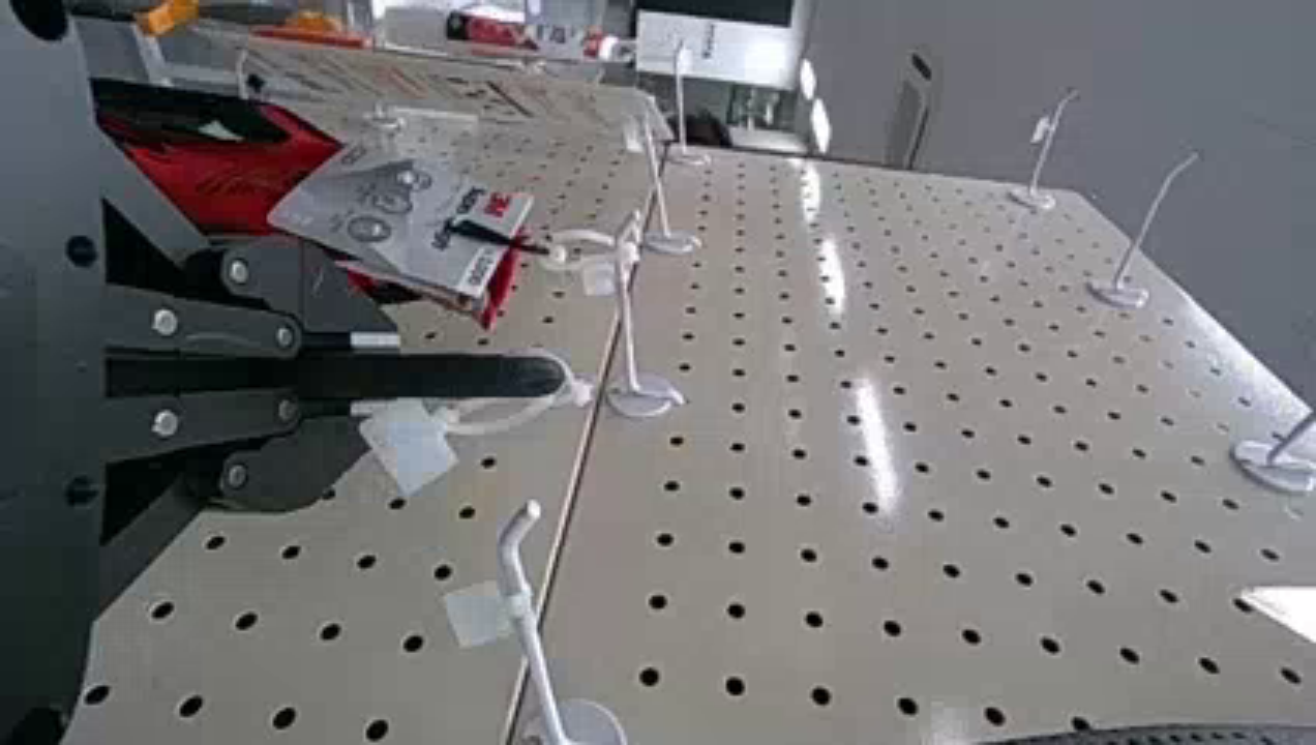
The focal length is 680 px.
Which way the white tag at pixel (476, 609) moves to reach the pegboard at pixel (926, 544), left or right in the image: right.
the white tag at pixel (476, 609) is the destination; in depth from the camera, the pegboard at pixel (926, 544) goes closer
